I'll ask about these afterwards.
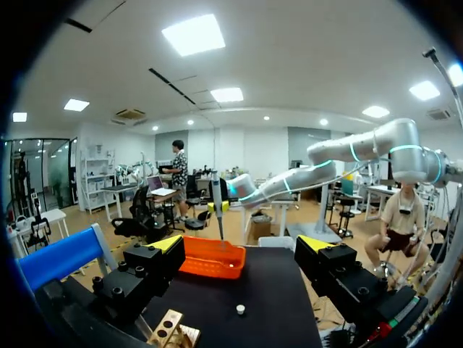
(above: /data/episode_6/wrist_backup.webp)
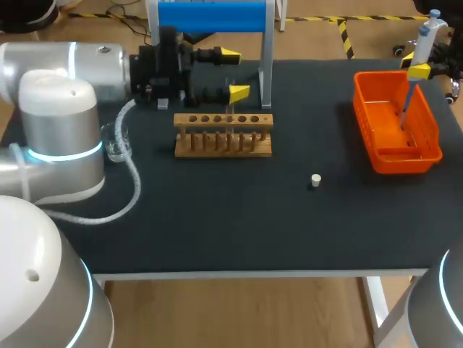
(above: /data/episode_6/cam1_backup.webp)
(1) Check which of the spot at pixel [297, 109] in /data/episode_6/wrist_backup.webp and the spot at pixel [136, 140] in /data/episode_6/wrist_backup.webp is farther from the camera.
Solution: The spot at pixel [136, 140] in /data/episode_6/wrist_backup.webp
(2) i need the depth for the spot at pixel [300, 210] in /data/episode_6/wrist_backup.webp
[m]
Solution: About 3.68 m
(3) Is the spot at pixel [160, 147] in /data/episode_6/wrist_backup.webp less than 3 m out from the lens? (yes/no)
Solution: No
